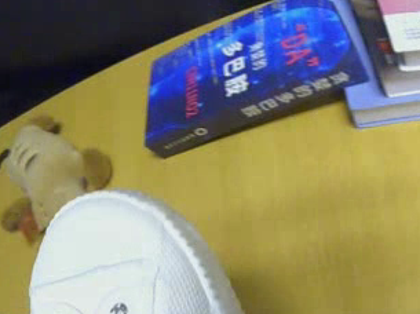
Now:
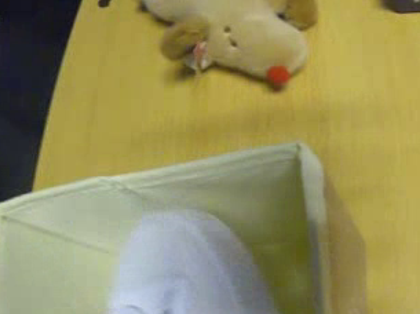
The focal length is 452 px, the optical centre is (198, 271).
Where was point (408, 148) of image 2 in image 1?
hidden
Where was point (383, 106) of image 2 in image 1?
hidden
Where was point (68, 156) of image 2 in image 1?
out of view
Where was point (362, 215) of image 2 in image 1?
out of view
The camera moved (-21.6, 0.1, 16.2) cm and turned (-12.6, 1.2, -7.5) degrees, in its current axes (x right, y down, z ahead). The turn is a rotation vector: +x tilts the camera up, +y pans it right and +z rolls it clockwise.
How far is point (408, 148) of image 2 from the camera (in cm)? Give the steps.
In image 1: hidden, so can't triangulate
Estimated depth ≈ 31.5 cm
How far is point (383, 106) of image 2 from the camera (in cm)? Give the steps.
In image 1: hidden, so can't triangulate
Estimated depth ≈ 32.9 cm
